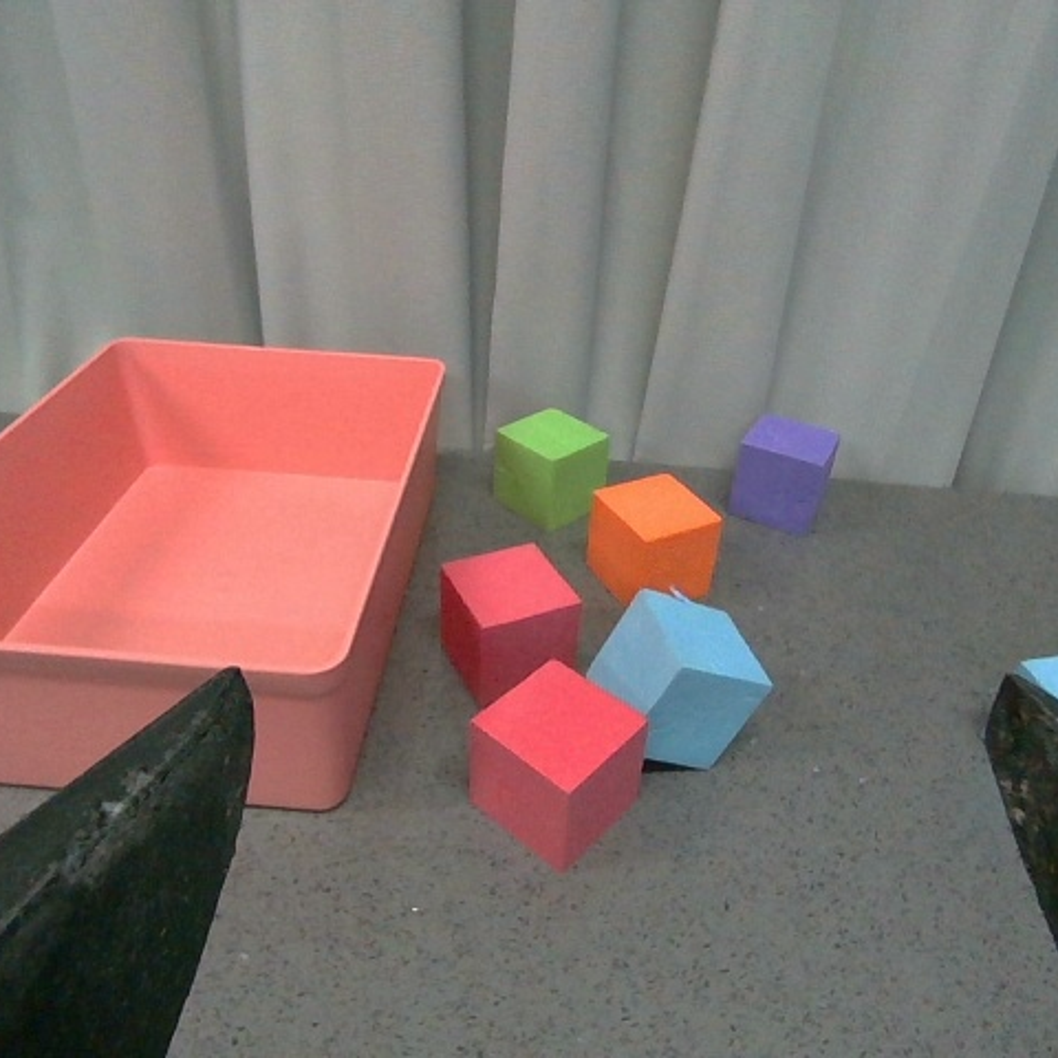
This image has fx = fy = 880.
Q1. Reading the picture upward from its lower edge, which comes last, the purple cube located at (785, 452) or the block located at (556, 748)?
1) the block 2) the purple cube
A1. 2

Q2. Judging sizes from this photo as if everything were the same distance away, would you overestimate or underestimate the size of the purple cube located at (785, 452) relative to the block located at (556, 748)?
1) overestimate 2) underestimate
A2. 2

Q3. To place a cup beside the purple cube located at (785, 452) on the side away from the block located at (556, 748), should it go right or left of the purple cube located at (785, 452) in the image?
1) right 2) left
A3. 1

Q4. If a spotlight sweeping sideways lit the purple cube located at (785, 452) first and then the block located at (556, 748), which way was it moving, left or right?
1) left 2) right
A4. 1

